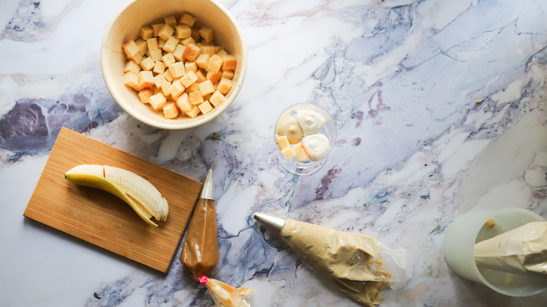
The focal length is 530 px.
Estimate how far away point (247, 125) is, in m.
0.810
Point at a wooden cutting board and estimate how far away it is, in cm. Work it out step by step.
Location: (106, 207)
Edge pixels: (41, 174), (183, 230)
Span in the image = √((183 − 41)² + (230 − 174)²) = 153 px
True span ≈ 22.6 cm
Distance = focal length × true span ÷ span in the image = 530 × 22.6 ÷ 153 = 78.3 cm
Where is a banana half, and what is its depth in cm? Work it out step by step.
Location: (123, 188)
Edge pixels: (74, 167), (168, 210)
Span in the image = √((168 − 74)² + (210 − 167)²) = 103 px
True span ≈ 14.8 cm
Distance = focal length × true span ÷ span in the image = 530 × 14.8 ÷ 103 = 76.2 cm
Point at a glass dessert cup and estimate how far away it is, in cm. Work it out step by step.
Location: (324, 131)
Edge pixels: (298, 174), (313, 104)
Span in the image = √((313 − 298)² + (174 − 104)²) = 72 px
True span ≈ 11.0 cm
Distance = focal length × true span ÷ span in the image = 530 × 11.0 ÷ 72 = 81.0 cm
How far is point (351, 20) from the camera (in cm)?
82.2
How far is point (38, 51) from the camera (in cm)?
79.7
